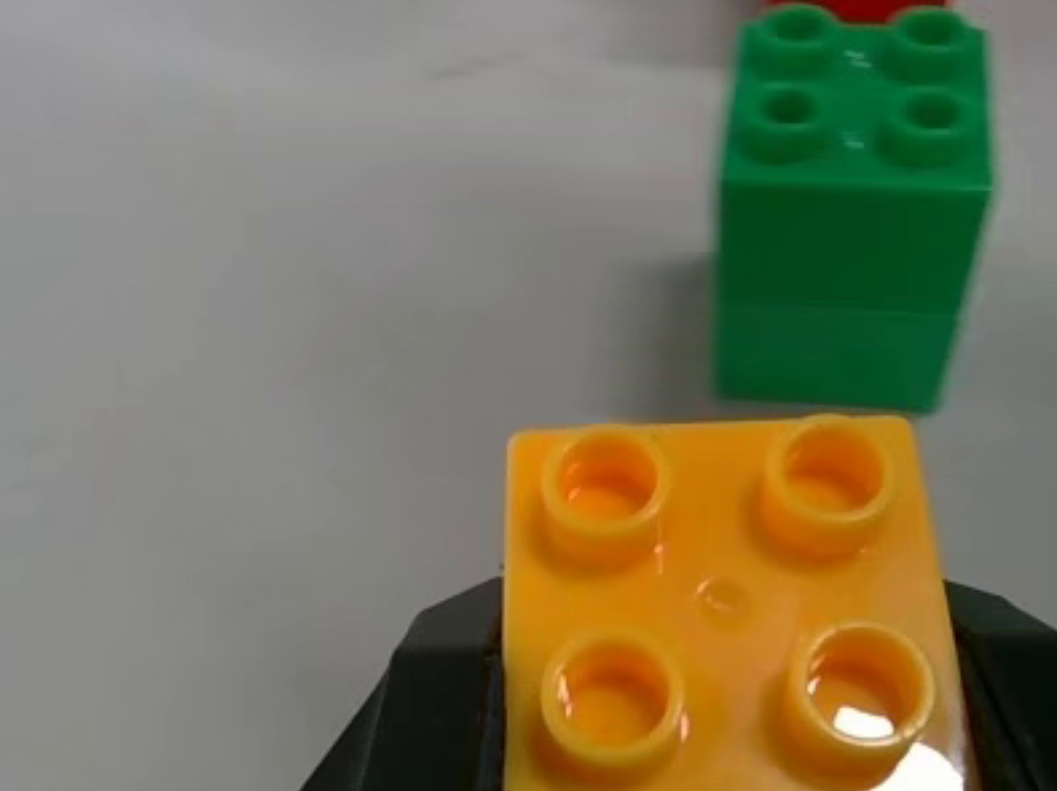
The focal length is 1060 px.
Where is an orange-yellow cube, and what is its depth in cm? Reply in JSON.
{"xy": [733, 701], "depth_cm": 7.6}
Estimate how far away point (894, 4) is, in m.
0.169
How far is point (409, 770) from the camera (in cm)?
7.0
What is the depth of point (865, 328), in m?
0.132
